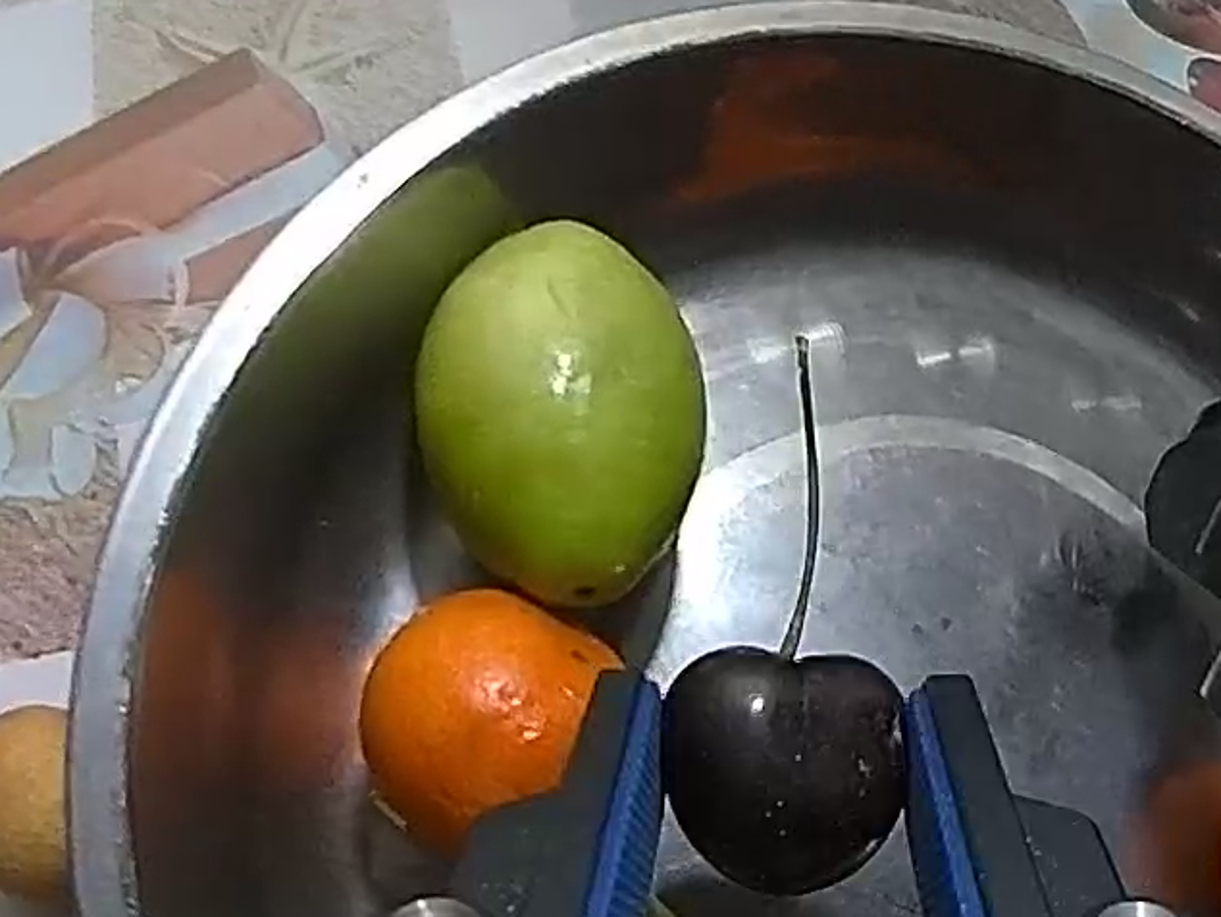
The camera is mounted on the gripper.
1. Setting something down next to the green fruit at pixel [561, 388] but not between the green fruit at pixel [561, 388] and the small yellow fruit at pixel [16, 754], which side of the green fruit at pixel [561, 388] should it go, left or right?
Right
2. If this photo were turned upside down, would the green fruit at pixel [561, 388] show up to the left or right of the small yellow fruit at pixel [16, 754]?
Left
